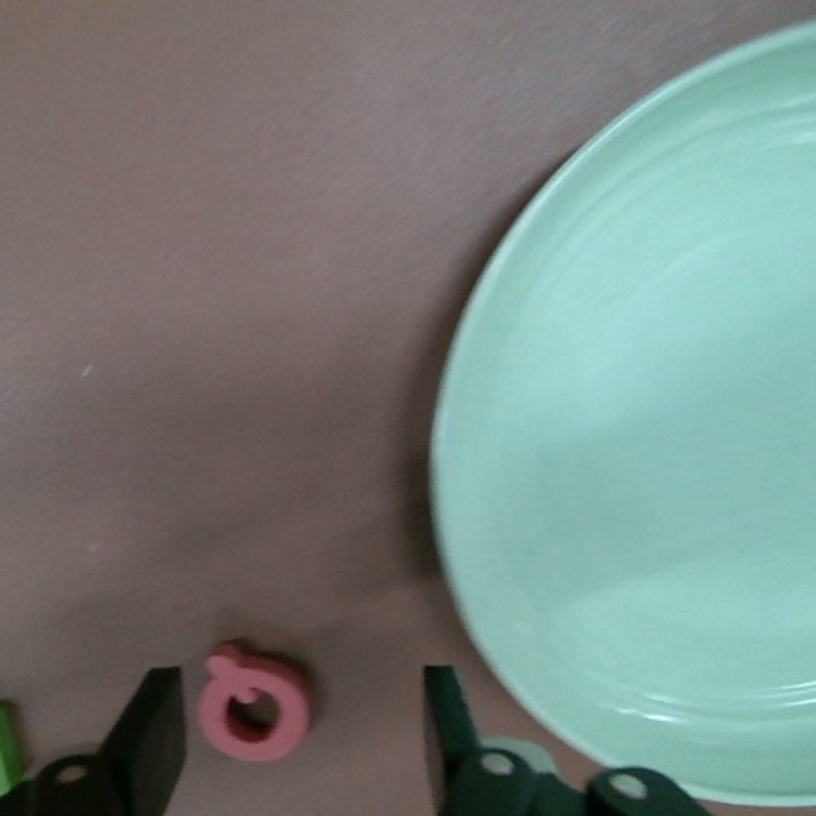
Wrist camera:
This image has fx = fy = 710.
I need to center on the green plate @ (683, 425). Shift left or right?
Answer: right
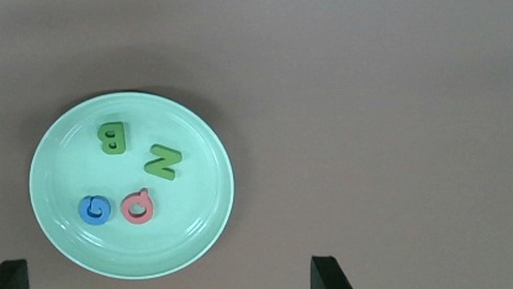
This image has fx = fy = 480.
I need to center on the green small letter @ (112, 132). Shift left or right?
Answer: left
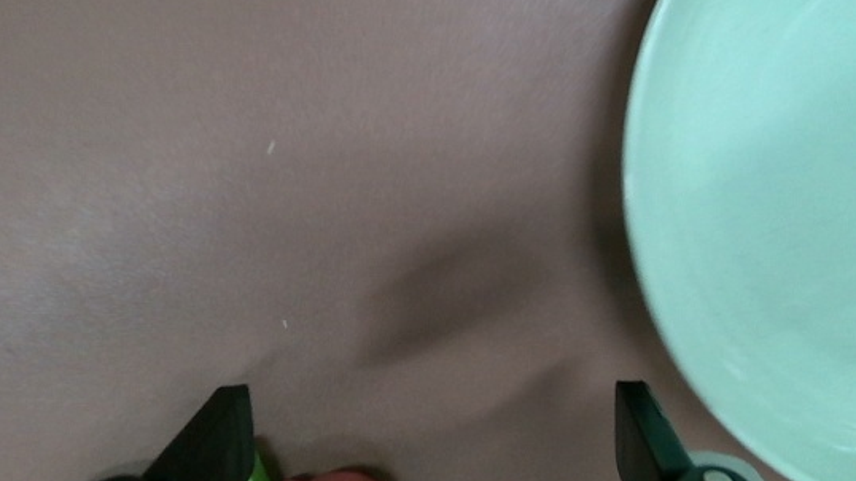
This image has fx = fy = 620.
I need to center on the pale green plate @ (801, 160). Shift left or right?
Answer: right
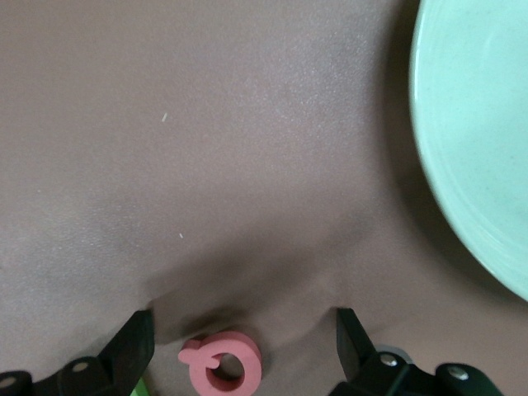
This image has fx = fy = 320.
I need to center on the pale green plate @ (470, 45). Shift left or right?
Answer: right
